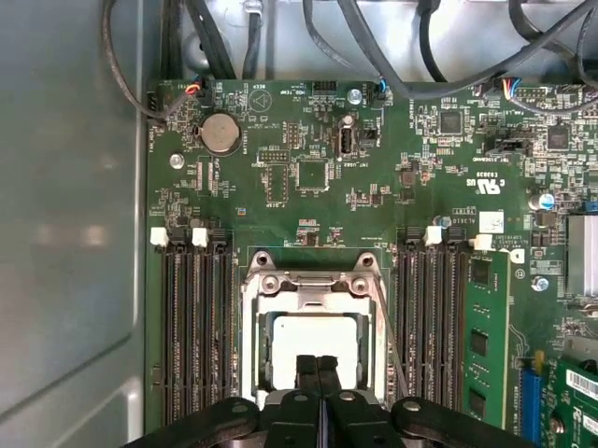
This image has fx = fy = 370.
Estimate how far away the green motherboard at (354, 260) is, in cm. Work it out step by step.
True size ≈ 22.5 cm
Edge pixels: (146, 253), (568, 268)
Size in pixels = sqrt((568 - 146)^2 + (268 - 253)^2) = 422 px
Distance = focal length * true size / size in pixels = 370 * 22.5 / 422 = 19.7 cm
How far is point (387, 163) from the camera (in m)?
0.197
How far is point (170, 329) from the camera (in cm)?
19.4
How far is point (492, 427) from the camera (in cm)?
9.5
